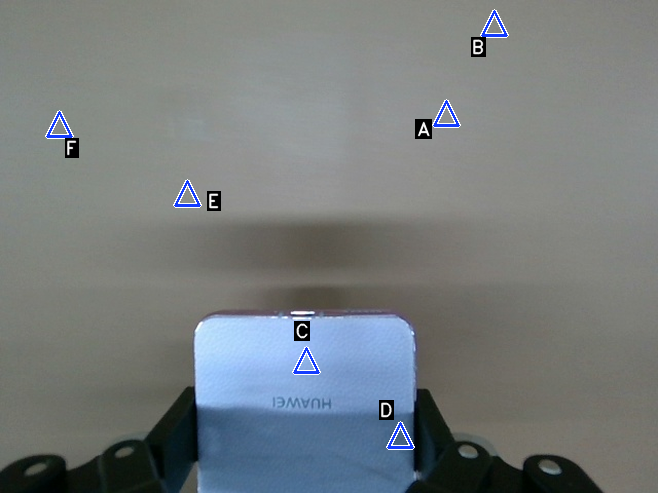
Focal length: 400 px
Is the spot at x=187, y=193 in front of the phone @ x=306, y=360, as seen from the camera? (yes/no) no
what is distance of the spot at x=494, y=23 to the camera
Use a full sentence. The camera is separated from the spot at x=494, y=23 by 21.2 centimetres.
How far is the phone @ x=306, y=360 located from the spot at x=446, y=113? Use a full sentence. In the real scene, the phone @ x=306, y=360 and the spot at x=446, y=113 are separated by 16.1 centimetres, point to point.
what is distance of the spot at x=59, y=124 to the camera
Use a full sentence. The spot at x=59, y=124 has a depth from the camera of 21.6 centimetres.
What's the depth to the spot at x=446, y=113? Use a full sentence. In this image, the depth of the spot at x=446, y=113 is roughly 22.0 centimetres.
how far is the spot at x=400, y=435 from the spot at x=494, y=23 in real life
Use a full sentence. The direct distance between the spot at x=494, y=23 and the spot at x=400, y=435 works out to 21.0 centimetres.
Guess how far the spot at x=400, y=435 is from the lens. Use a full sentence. The z-distance from the camera to the spot at x=400, y=435 is 12.8 centimetres.
